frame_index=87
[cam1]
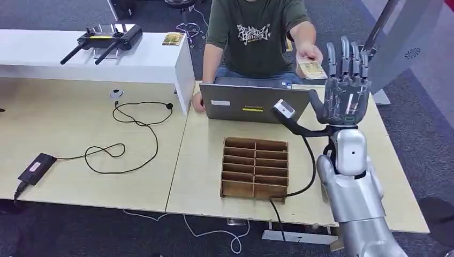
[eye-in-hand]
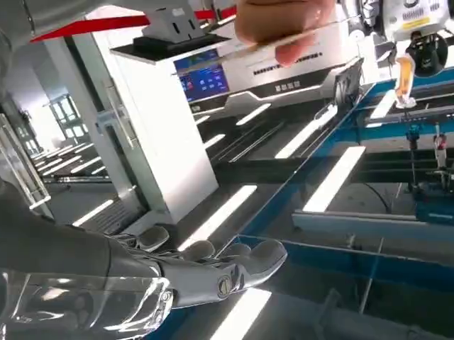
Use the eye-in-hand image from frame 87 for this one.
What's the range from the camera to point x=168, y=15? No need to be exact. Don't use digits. One hundred twenty-seven centimetres.
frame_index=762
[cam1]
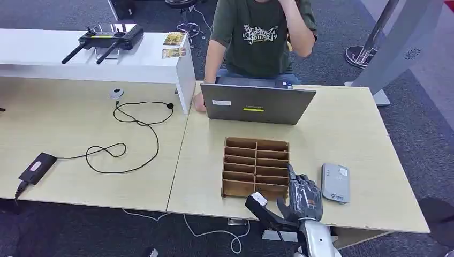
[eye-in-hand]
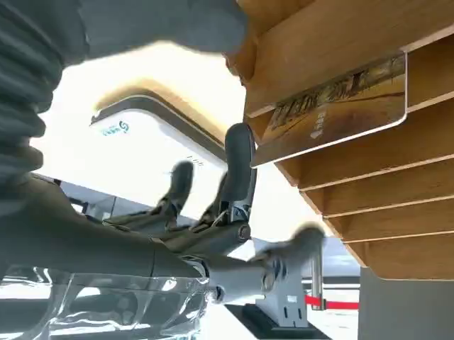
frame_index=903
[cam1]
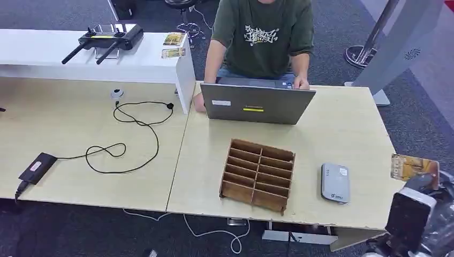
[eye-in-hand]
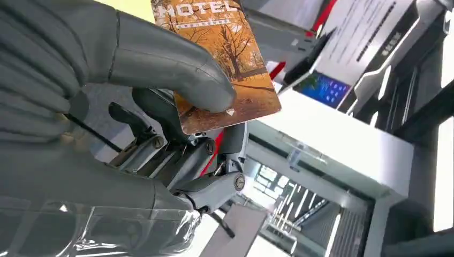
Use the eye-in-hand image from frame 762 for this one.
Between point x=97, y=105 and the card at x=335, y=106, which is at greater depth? Point x=97, y=105.
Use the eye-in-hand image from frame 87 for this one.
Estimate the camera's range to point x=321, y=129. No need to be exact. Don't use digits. Four hundred eighty-seven centimetres.
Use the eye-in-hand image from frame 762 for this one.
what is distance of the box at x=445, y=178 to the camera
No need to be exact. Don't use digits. Thirteen centimetres.
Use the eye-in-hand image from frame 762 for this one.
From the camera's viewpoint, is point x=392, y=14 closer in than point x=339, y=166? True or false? True.
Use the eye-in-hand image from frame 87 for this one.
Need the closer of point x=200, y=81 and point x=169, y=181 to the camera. Point x=169, y=181.
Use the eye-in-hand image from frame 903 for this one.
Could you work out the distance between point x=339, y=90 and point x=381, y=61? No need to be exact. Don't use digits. One hundred fifty-five centimetres.
